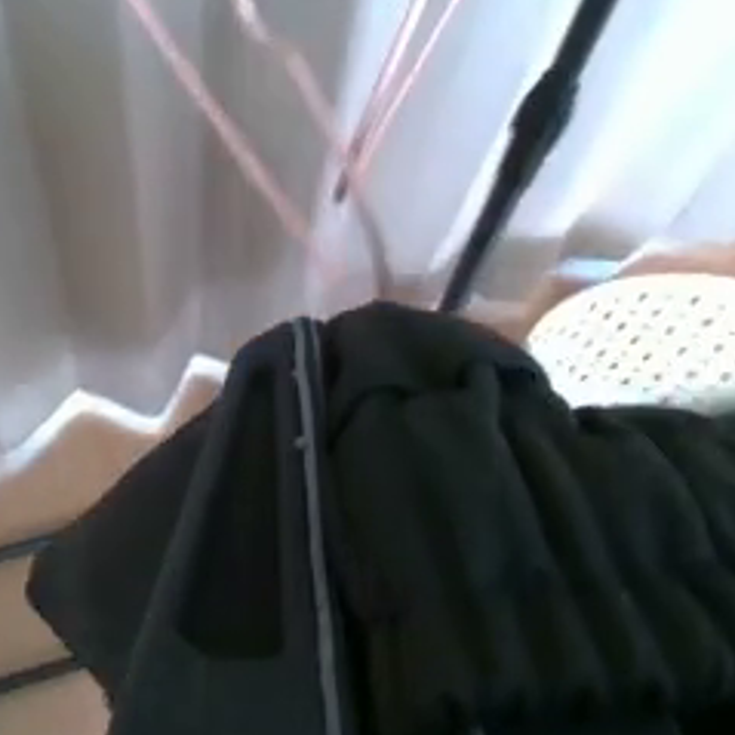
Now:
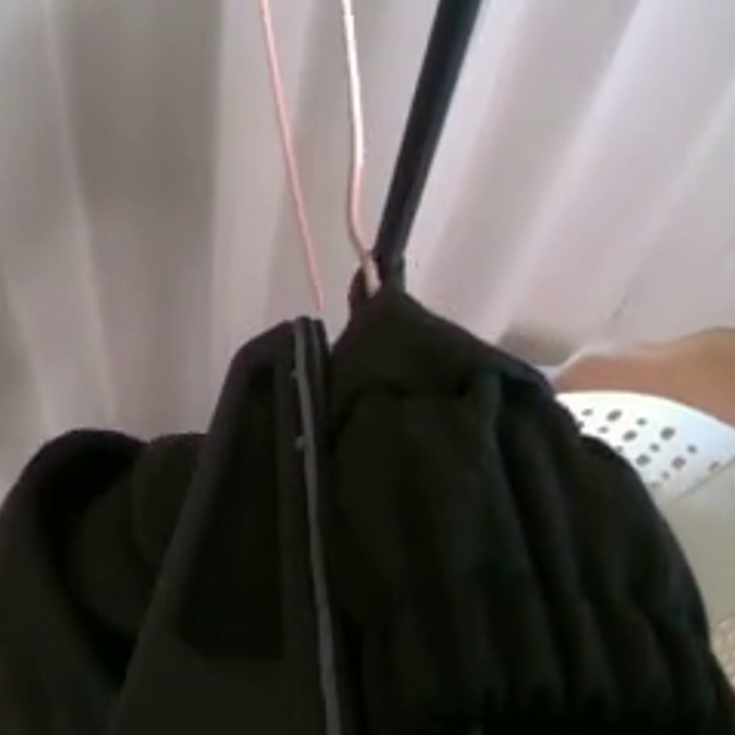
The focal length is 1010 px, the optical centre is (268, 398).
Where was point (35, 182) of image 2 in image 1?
[161, 24]
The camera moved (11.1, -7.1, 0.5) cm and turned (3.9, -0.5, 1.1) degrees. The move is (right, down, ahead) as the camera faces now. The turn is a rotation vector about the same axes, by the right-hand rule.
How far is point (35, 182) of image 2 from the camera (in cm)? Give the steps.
Same point in image 1: (161, 24)
Lens distortion: small
With the camera's turn undone = (161, 24) rotated by (-3.9, 0.5, -1.1) degrees = (166, 103)
Parallax in x = 166 - 35 = 131 px
Pixels from centre = 166 - 268 = -102 px
Depth = (focal length * move right - pixels from centre * move ahead) / parallax = (1010 * 11.1 - (-102) * 0.5) / 131 = (11211 - (-51)) / 131 = 11262 / 131 = 86.0 cm
